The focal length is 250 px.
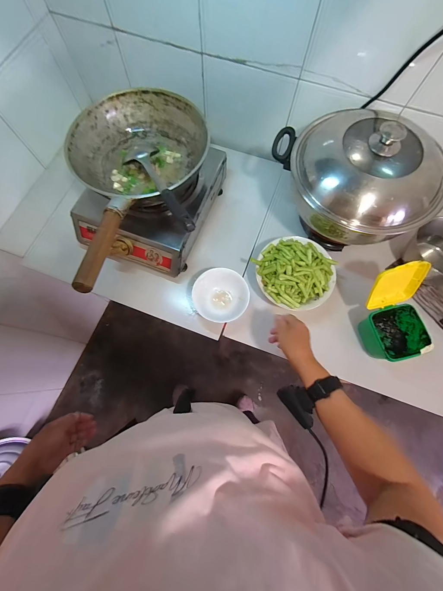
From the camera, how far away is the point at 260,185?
0.762m

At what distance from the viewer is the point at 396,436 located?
1.239 meters

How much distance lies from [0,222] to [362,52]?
0.967 m

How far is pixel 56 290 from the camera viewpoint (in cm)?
99.8

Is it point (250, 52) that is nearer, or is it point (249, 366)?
point (250, 52)

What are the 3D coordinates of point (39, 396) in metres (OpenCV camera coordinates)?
(-0.790, 0.439, 1.086)

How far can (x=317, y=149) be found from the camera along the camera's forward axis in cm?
54.2

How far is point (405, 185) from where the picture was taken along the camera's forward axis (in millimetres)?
487

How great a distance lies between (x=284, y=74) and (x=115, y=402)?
1.402 metres

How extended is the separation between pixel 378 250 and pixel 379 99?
0.349 metres

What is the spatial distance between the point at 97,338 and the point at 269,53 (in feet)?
4.268

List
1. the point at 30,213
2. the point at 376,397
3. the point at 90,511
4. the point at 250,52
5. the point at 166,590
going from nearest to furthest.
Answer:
the point at 166,590 < the point at 90,511 < the point at 250,52 < the point at 30,213 < the point at 376,397

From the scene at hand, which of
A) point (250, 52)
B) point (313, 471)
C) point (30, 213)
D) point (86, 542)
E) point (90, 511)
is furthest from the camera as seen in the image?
point (313, 471)

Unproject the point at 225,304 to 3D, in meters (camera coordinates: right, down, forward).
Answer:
(0.011, 0.023, 0.640)

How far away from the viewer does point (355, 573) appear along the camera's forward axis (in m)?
0.164

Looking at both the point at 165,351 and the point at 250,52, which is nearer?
the point at 250,52

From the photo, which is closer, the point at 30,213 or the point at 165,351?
the point at 30,213

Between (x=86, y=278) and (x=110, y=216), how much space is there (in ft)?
0.413

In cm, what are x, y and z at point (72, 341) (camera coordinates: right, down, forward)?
(-70.8, 21.6, 118.5)

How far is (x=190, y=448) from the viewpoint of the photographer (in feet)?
0.880

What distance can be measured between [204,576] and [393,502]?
0.252 meters

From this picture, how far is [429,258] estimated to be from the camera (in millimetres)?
663

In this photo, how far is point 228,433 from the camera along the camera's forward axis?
29.0 cm
